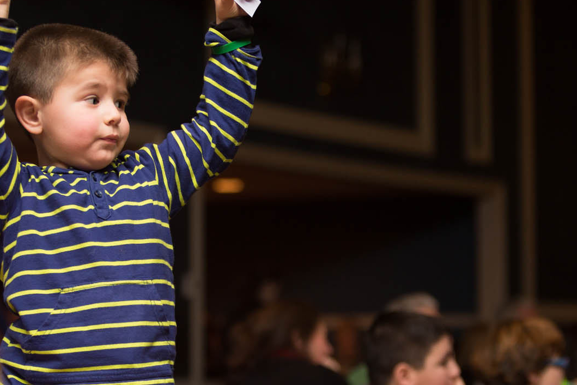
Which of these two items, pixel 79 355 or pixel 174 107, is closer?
pixel 79 355

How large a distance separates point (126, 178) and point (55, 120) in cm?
14

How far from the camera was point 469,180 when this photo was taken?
8.27 meters

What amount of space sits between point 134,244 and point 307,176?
597 cm

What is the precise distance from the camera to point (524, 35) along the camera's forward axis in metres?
8.86

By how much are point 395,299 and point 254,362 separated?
526 cm

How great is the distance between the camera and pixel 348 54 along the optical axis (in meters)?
6.86

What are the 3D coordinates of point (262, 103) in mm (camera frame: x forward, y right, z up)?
(6710, -177, 610)

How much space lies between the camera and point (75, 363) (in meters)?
1.33

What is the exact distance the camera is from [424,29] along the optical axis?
799 centimetres

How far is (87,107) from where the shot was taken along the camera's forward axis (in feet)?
4.72

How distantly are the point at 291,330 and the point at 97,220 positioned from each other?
111 inches

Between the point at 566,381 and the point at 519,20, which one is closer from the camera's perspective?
the point at 566,381

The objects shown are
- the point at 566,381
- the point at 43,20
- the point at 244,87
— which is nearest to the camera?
the point at 244,87

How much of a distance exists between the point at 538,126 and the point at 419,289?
185 centimetres

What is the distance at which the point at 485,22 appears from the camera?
8.46 metres

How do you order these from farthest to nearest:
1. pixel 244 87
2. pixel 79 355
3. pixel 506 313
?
pixel 506 313 → pixel 244 87 → pixel 79 355

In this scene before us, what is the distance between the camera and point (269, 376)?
381 centimetres

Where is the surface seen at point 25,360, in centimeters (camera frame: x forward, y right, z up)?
(136, -37, -24)

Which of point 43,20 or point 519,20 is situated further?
point 519,20

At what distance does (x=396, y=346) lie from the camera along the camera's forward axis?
271 cm

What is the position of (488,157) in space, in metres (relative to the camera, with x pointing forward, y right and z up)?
(8.46, 1.72, 0.30)

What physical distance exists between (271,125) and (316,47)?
0.80 meters
